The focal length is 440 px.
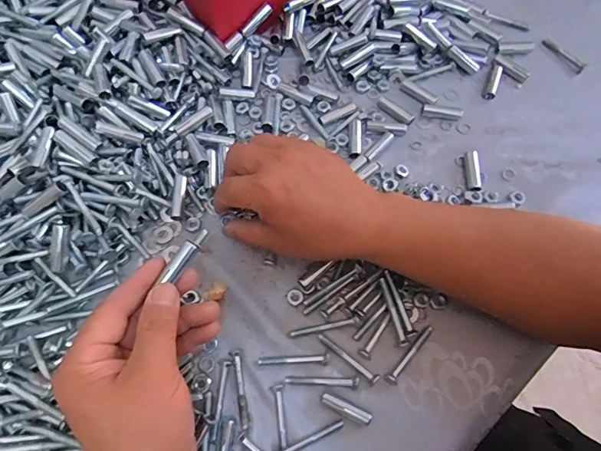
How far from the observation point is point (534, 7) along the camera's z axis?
0.51 metres

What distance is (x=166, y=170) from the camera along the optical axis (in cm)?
39.2

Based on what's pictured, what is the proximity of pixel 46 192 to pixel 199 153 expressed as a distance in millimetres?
130

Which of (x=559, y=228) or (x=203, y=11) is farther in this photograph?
(x=203, y=11)

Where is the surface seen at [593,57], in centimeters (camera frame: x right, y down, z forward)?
(31.5, -18.0, 46.8)

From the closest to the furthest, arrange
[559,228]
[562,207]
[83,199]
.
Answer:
[559,228] → [83,199] → [562,207]

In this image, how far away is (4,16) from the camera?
17.68 inches

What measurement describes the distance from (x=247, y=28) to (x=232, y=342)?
31.2 centimetres

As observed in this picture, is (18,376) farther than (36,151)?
No

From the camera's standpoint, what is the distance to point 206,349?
1.137 feet

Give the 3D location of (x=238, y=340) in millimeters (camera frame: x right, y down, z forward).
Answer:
(-50, 93, 351)

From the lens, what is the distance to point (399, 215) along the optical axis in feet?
1.05

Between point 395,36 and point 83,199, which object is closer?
point 83,199

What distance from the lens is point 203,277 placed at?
367 mm

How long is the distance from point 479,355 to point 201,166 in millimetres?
284

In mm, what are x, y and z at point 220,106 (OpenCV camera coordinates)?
(-78, -116, 426)

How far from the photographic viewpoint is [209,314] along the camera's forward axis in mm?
298

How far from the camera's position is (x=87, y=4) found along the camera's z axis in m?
0.45

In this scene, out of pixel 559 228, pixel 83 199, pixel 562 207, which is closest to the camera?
pixel 559 228

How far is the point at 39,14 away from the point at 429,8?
419 mm

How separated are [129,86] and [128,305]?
8.62 inches

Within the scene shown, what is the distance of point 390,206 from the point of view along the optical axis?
324 mm

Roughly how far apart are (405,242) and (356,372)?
0.11 metres
